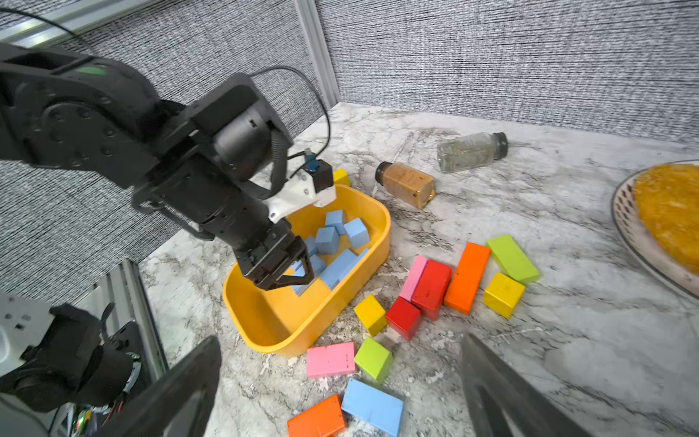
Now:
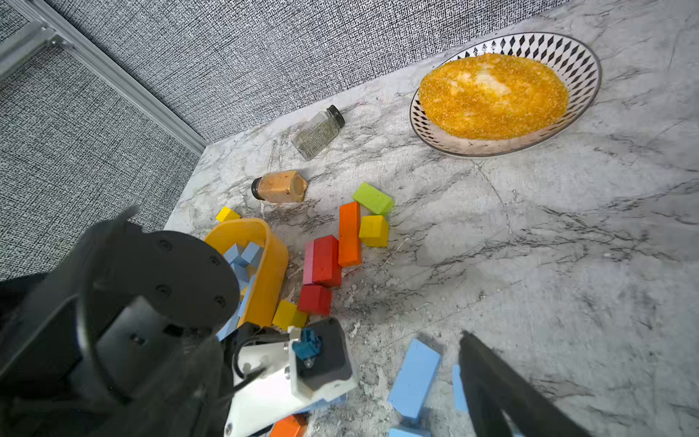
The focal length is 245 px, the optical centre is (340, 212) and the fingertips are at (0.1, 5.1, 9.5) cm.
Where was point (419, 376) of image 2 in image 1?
out of view
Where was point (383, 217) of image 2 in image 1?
[523, 287]
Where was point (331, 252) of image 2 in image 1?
[443, 283]
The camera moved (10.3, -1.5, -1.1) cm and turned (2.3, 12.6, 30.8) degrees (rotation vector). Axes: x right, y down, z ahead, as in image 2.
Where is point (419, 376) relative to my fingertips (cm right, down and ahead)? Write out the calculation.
Same point in image 1: out of view, so can't triangulate
Estimated depth ≈ 23.4 cm
Right of the camera ≈ 7.5 cm
Down from the camera ≈ 14.7 cm
Offset = (right, down, depth) - fingertips = (7.5, 14.7, 23.4) - (0.1, 5.1, 9.5) = (7.4, 9.6, 13.9) cm
Would closing now pinch that exact spot? no
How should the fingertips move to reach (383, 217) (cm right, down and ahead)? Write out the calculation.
Same point in image 1: (523, 287)
Lens distortion: small
Without the rotation = (523, 287) rotated by (-2.3, -12.6, -30.8) degrees = (465, 208)
Shift in x = 465 - 383 = 82 px
Pixels from centre = 465 - 340 = 125 px
Depth = (focal length * move right - pixels from centre * move ahead) / shift = (245 * 10.3 - 125 * (-1.1)) / 82 = (2523.5 - (-137.5)) / 82 = 2661 / 82 = 32.5 cm
Right of the camera = (x - centre x) * depth / focal length = (383 - 340) * 32.5 / 245 = 5.7 cm
Down from the camera = (y - centre y) * depth / focal length = (217 - 212) * 32.5 / 245 = 0.7 cm
Offset = (right, down, depth) - fingertips = (5.7, 0.7, 32.5) - (0.1, 5.1, 9.5) = (5.6, -4.4, 23.0) cm
Would closing now pinch that exact spot? no
